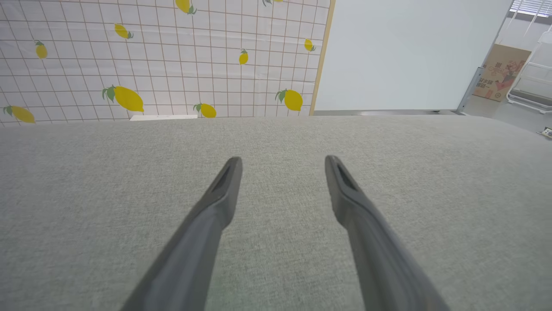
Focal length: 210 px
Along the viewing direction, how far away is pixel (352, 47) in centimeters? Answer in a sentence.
Pixel (352, 47) lies at roughly 93.7cm from the camera.
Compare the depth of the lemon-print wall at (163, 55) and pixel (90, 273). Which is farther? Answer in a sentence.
Measured from the camera, the farther of the lemon-print wall at (163, 55) and pixel (90, 273) is the lemon-print wall at (163, 55).
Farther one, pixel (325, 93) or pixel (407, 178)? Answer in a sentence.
Ranking pixel (325, 93) and pixel (407, 178) by depth, the farther comes out as pixel (325, 93).
